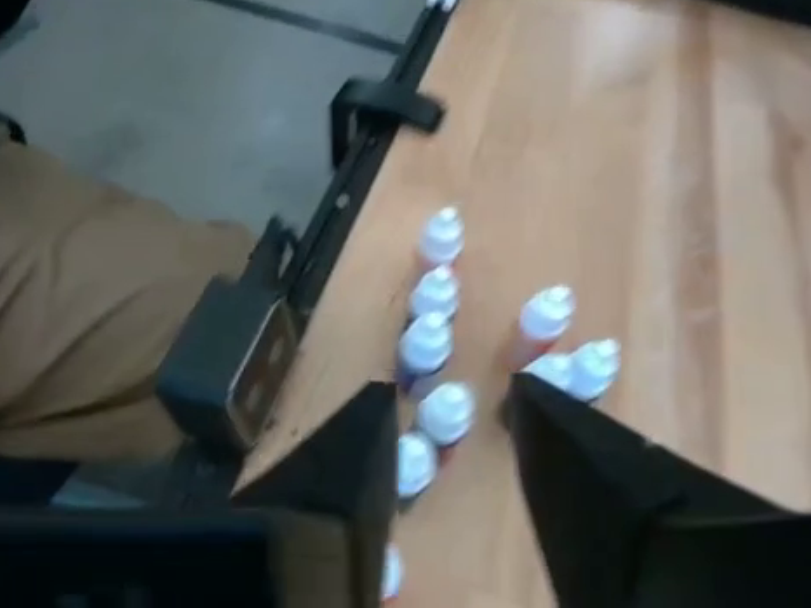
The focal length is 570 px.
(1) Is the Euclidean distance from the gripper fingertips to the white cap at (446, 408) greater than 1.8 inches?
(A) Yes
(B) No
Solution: A
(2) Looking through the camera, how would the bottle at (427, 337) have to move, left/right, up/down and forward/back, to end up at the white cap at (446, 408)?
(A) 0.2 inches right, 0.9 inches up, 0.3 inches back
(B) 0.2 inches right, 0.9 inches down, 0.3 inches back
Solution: B
